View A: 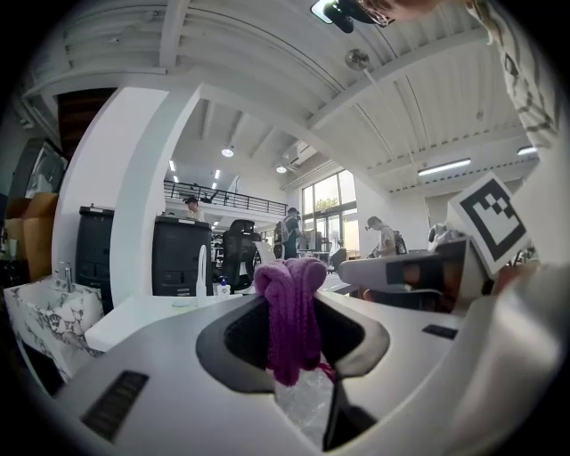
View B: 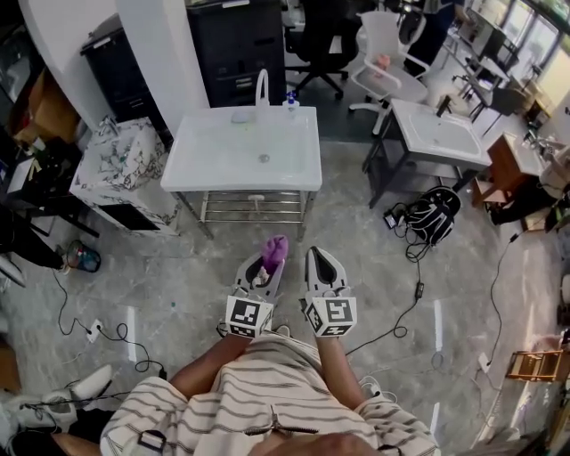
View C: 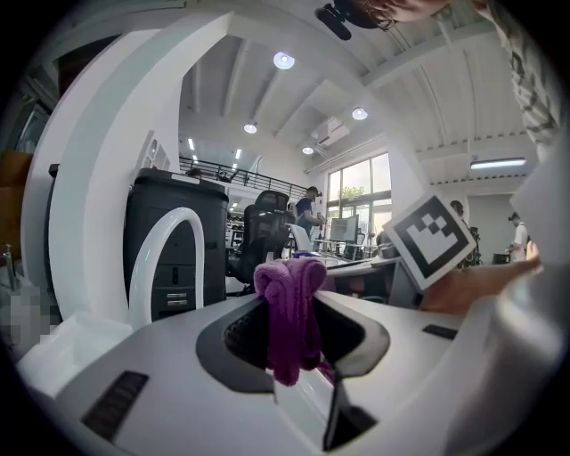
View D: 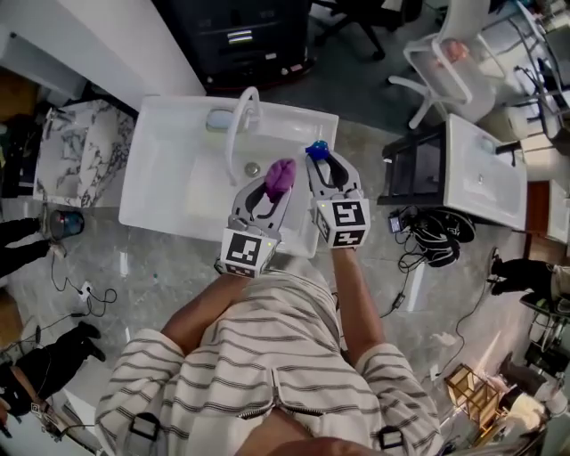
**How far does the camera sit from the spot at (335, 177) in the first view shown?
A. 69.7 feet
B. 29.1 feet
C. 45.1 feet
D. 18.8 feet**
D

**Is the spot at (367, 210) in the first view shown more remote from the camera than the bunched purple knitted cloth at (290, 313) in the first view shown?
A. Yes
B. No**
A

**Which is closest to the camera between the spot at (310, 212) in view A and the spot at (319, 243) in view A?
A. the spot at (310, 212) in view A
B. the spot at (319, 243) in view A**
B

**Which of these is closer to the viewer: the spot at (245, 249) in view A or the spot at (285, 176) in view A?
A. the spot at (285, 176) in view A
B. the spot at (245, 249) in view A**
B

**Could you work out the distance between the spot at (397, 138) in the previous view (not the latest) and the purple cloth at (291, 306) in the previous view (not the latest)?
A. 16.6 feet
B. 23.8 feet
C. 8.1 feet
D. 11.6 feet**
C

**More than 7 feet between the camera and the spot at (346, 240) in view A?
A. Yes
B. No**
A

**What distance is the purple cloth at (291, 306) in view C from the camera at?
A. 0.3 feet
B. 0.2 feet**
A

